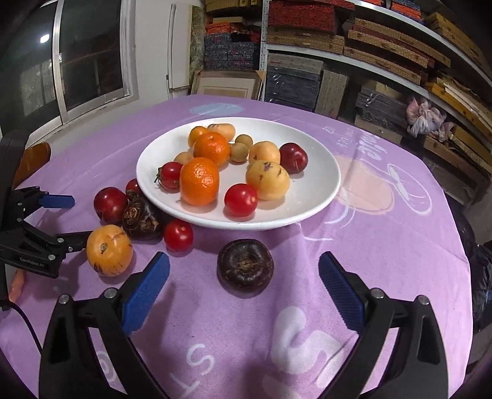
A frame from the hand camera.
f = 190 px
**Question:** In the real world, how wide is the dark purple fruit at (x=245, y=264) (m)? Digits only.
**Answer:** 0.042

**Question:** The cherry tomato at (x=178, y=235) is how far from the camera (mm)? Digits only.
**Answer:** 148

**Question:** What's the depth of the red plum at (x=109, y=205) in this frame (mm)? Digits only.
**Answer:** 158

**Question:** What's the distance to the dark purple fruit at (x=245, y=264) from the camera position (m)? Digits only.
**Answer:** 0.131

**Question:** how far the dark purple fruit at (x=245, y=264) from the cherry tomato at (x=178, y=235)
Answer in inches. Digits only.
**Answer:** 2.4

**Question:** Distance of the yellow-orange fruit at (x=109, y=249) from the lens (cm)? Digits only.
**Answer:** 11.7

